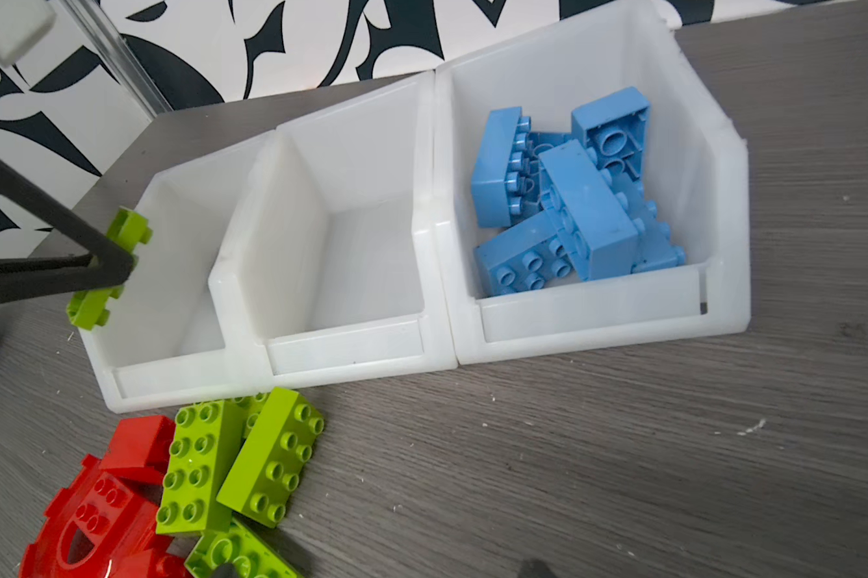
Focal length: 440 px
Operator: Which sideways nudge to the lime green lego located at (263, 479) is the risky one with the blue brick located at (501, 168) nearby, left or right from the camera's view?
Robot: right
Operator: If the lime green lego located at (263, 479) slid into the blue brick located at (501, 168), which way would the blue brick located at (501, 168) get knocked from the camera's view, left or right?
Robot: right
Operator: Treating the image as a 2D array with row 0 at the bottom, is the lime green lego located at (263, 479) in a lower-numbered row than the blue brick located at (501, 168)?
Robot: yes
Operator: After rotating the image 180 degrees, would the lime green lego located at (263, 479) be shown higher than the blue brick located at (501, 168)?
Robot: yes
